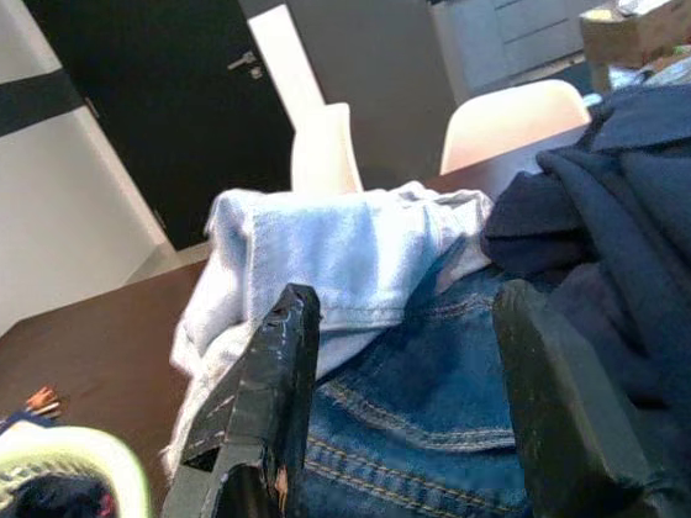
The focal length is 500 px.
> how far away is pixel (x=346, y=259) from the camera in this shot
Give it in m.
0.214
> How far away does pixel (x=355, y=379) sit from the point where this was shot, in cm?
21.9
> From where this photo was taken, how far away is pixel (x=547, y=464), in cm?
7.5
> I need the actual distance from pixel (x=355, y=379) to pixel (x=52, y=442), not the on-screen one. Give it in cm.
17.5
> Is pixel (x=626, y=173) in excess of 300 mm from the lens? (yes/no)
no
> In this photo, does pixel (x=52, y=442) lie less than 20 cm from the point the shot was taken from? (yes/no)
no
